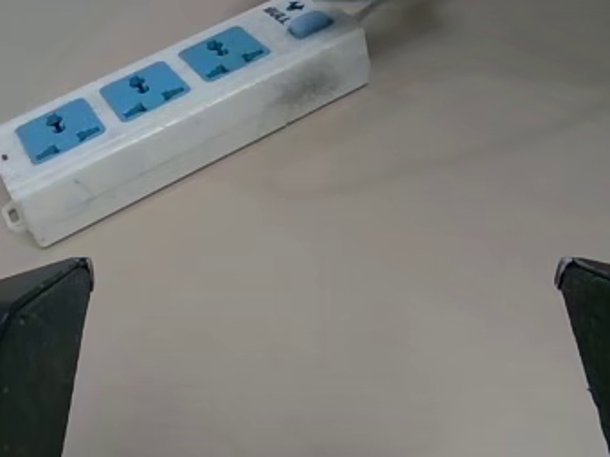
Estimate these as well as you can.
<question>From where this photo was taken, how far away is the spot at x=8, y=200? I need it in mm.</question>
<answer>321 mm</answer>
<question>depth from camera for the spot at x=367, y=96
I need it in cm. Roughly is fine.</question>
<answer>34 cm</answer>
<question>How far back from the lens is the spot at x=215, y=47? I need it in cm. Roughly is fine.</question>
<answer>34 cm</answer>
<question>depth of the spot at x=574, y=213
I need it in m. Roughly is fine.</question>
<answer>0.27 m</answer>
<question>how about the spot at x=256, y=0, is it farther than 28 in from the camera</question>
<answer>nope</answer>
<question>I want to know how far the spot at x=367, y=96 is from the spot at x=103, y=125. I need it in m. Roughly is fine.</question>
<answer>0.12 m</answer>
